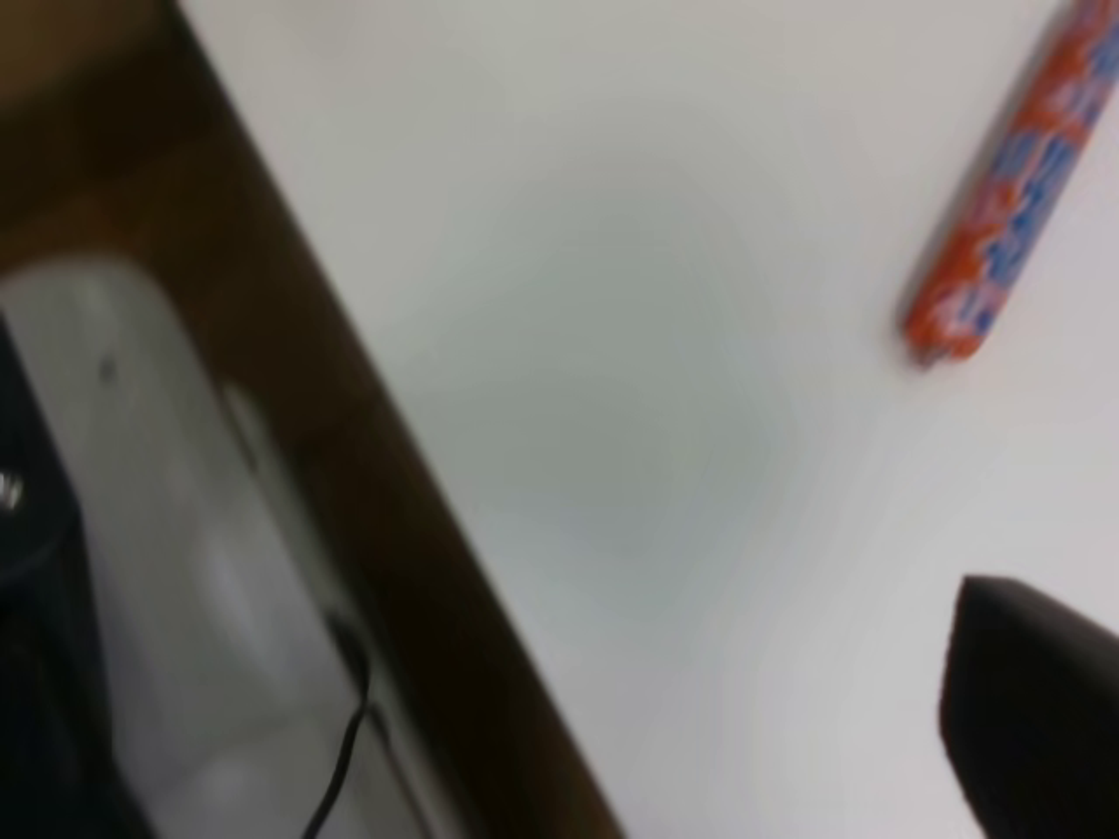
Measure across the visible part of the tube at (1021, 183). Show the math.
Actual span ≈ 2.4 cm
Opposite edges: (990, 166), (1055, 201)
Span in pixels = √((1055 − 990)² + (201 − 166)²) = 74 px
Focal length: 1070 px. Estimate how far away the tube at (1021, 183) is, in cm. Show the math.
Depth = focal length × actual span / span in pixels = 1070 × 2.4 / 74 = 34.7 cm
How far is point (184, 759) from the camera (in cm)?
49.0
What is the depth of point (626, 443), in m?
0.359
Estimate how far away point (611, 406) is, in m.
0.363
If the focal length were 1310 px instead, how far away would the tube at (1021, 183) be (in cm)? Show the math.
Depth = focal length × actual span / span in pixels = 1310 × 2.4 / 74 = 42.5 cm
